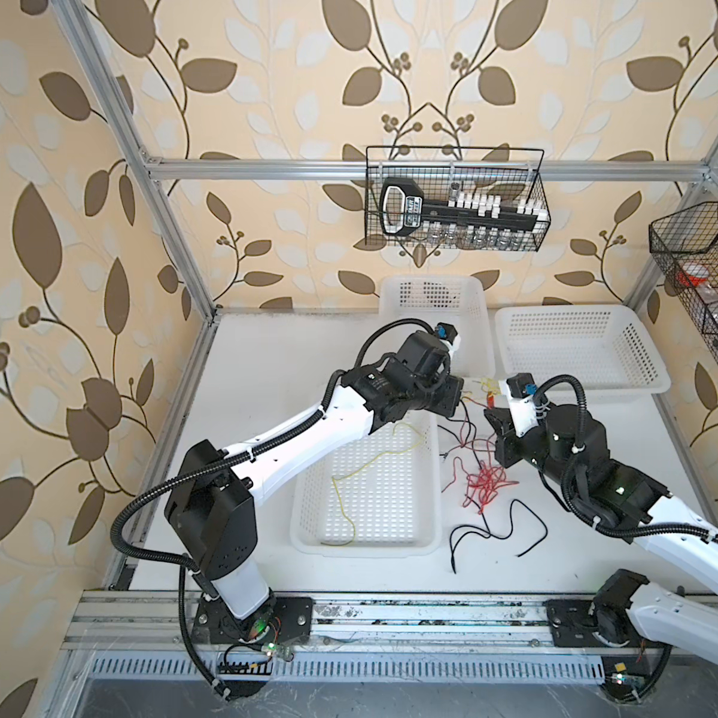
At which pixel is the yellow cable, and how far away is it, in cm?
(410, 448), 94.9 cm
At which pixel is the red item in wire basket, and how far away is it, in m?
(695, 281), 0.825 m
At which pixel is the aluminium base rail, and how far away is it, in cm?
(480, 623), 76.3 cm
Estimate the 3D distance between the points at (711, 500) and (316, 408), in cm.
90.1
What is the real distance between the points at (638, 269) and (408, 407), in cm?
88.1
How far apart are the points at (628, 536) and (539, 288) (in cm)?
79.3
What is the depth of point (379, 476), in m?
0.923
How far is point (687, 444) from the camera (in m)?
1.019
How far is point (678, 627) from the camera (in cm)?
56.5
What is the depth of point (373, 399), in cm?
56.0
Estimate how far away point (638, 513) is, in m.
0.521
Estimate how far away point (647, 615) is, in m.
0.611
